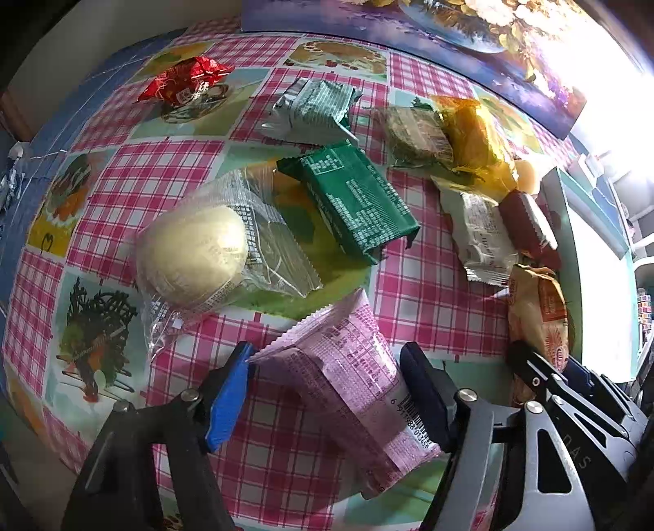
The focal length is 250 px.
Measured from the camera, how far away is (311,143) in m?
0.157

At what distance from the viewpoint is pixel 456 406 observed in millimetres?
69

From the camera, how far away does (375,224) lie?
12.2cm

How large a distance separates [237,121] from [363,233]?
0.146m

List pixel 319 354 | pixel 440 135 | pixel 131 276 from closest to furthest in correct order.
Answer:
pixel 319 354 → pixel 131 276 → pixel 440 135

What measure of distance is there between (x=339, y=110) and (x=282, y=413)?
18.9 cm

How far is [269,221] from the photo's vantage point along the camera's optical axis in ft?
0.399

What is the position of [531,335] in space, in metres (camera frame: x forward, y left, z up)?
(0.114, -0.128, -0.034)

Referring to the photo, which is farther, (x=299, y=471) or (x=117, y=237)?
(x=117, y=237)

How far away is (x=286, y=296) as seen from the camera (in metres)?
0.134

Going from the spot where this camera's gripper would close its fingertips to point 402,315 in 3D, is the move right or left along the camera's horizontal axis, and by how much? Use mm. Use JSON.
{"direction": "right", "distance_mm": 44}

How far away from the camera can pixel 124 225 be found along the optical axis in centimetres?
13.4

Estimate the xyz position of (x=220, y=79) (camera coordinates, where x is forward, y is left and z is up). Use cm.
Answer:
(17.4, 10.6, 20.1)

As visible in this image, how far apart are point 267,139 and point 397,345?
0.165 m

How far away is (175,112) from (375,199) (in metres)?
0.205

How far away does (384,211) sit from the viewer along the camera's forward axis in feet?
0.411

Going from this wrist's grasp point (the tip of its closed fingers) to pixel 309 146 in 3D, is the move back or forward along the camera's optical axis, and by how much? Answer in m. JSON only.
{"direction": "forward", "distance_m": 0.031}

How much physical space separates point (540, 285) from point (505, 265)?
2.9 centimetres

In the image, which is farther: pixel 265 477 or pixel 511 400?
pixel 511 400

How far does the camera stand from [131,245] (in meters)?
0.131

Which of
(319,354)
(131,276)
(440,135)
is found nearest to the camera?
(319,354)

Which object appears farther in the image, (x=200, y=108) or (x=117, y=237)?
(x=200, y=108)

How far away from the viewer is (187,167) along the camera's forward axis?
0.149 metres

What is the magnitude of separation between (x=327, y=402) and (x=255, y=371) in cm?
4.7

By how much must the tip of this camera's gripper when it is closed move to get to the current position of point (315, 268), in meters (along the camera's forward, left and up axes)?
(0.009, 0.006, 0.041)

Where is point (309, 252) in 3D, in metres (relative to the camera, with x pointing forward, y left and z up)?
(0.142, 0.009, 0.016)

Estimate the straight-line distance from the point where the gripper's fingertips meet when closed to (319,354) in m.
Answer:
0.037
